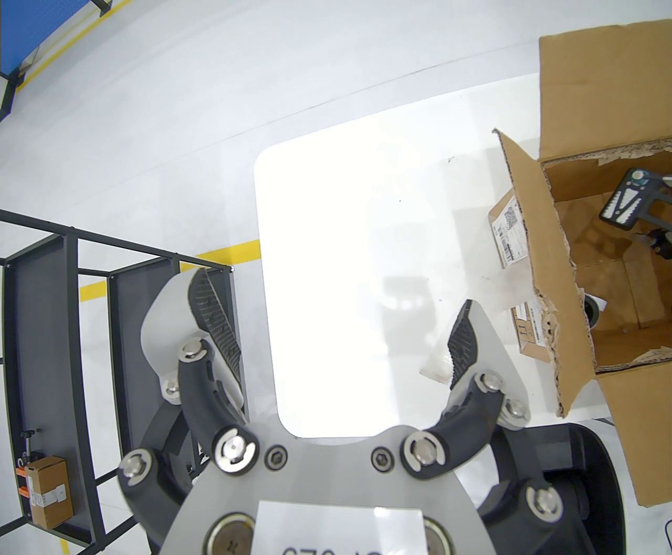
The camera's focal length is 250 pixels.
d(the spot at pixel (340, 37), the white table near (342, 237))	1.42 m
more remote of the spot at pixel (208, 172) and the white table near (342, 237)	the spot at pixel (208, 172)
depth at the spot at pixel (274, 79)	1.31 m
